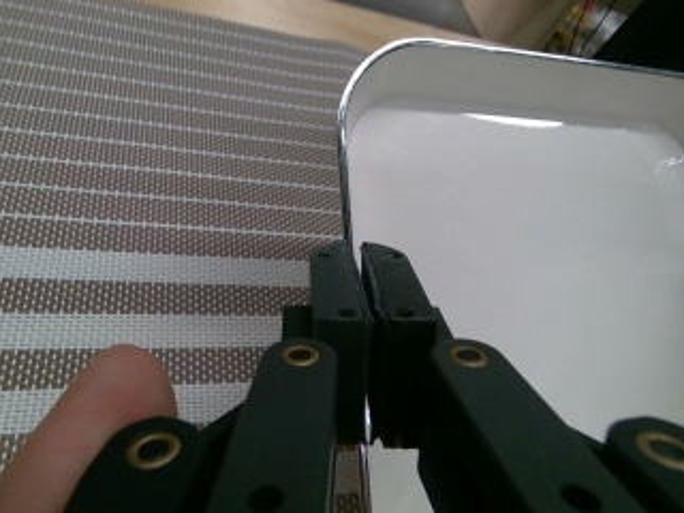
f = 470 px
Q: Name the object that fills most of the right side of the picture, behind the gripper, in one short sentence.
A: It is a white tray with a thin dark rim.
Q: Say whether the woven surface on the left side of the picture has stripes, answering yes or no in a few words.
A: Yes, it has stripes.
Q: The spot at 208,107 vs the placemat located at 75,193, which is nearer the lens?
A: The placemat located at 75,193
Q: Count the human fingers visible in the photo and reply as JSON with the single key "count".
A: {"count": 1}
